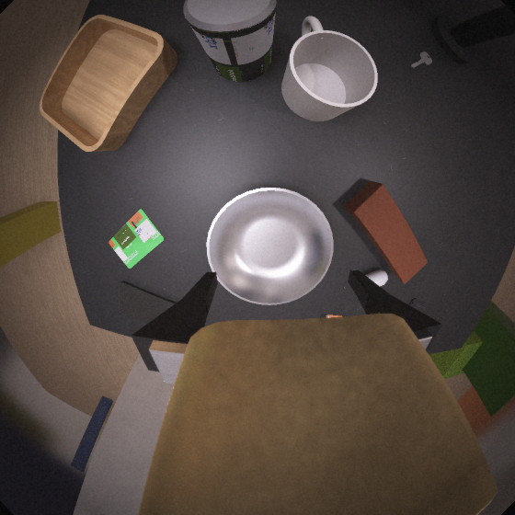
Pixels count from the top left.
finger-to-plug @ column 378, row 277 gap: 20.4 centimeters
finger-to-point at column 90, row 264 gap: 34.0 centimeters
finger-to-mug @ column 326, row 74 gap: 23.7 centimeters
